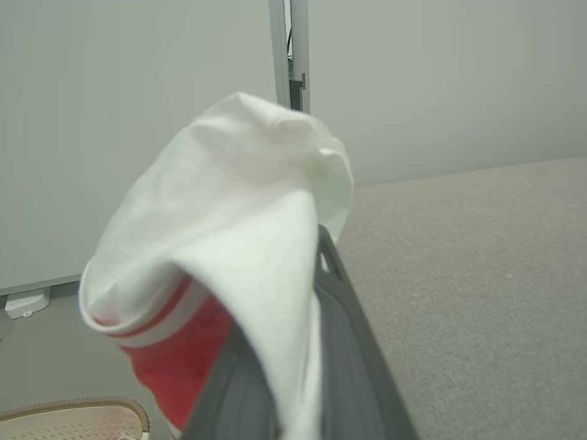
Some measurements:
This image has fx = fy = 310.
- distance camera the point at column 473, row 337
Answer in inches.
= 10.0
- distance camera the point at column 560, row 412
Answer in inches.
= 7.9
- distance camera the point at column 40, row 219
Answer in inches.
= 28.0
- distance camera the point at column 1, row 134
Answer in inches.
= 23.7
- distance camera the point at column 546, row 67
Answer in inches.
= 30.3
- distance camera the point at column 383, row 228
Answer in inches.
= 15.8
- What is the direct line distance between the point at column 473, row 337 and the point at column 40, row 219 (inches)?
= 34.4
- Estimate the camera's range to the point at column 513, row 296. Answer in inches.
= 11.1
